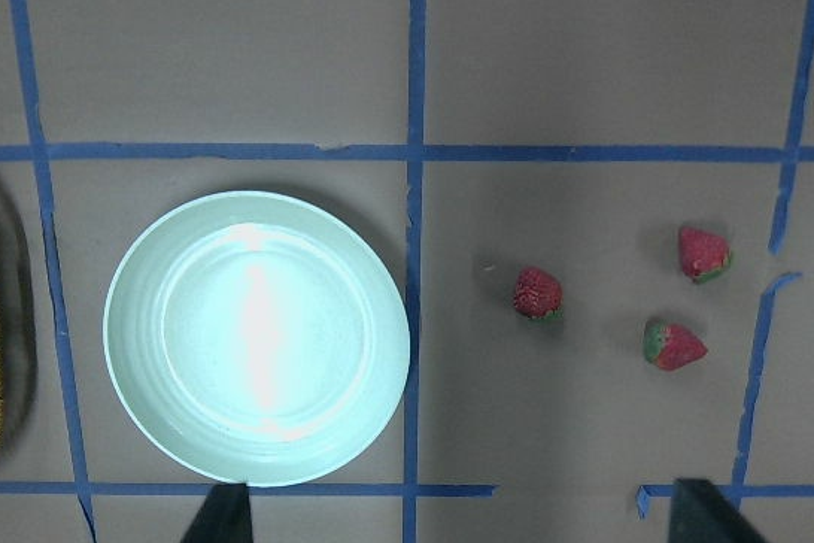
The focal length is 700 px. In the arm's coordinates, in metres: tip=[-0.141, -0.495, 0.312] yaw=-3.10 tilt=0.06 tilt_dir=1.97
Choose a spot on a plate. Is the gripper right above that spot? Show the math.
Plate: at (257, 336)
Going straight down, the gripper lands at: (427, 266)
Error right in the picture: about -0.114 m
Error up in the picture: about -0.044 m
Picture right, in the arm's axes = (cos(yaw), sin(yaw)) = (cos(-3.10), sin(-3.10)) = (-0.999, -0.042)
Picture up, in the arm's axes = (-sin(yaw), cos(yaw)) = (0.042, -0.999)
Move = error right * picture right + error up * picture up = -0.114 * (-0.999, -0.042) + (-0.044) * (0.042, -0.999) = (0.112, 0.049) m
New position = tip + move = (-0.141, -0.495) + (0.112, 0.049) = (-0.029, -0.446) m
Length of the move = sqrt(0.112^2 + 0.049^2) = 0.122 m
Lined up (within 0.02 m)? 0.122 >= 0.02, so no
